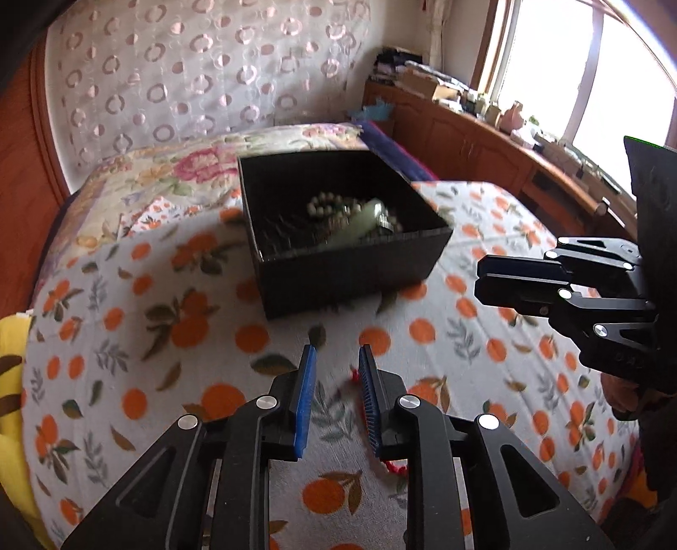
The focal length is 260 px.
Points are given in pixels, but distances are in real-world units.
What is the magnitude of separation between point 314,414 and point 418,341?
8.5 centimetres

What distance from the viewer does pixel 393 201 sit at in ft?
0.689

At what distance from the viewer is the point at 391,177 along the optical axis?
20.6 centimetres

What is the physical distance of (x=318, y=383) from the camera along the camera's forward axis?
0.473 feet

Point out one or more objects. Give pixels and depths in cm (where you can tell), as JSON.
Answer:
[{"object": "cluttered wooden cabinet", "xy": [465, 140], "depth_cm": 117.8}, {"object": "black open box", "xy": [347, 275], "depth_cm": 15.4}, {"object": "pale green jade bangle", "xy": [360, 220]}, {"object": "red cord", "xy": [354, 374]}]

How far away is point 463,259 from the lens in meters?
0.229

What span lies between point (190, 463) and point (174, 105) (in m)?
2.018

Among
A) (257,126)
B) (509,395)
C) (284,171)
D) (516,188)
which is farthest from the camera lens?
(257,126)

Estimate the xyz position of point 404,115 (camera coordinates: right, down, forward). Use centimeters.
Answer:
(46.4, -121.1, 149.0)

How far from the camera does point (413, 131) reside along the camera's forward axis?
4.893 ft

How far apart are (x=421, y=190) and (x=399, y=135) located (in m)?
1.671

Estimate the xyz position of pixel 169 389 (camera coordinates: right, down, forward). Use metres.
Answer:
(-0.102, 0.062, 0.125)

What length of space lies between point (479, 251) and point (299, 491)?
0.856 ft

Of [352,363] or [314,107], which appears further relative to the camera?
[314,107]

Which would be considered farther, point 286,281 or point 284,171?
point 284,171

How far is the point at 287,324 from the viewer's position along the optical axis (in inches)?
6.52

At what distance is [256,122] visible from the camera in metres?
1.599

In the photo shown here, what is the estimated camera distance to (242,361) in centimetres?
14.6
